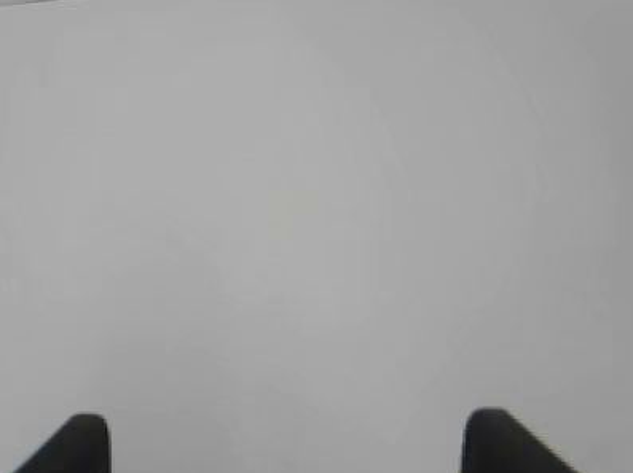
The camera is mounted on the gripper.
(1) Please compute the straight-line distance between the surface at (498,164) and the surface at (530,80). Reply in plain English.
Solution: That's roughly 96 millimetres.
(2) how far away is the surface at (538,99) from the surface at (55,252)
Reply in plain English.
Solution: It comes to 340 millimetres.
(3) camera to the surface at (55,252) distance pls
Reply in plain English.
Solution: 476 millimetres or so.
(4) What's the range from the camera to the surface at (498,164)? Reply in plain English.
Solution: About 511 millimetres from the camera.
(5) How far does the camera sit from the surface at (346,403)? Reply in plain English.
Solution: Close to 394 millimetres.
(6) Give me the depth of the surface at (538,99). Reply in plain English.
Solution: The camera is 555 millimetres from the surface at (538,99).
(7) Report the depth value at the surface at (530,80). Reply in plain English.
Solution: Somewhere near 571 millimetres.
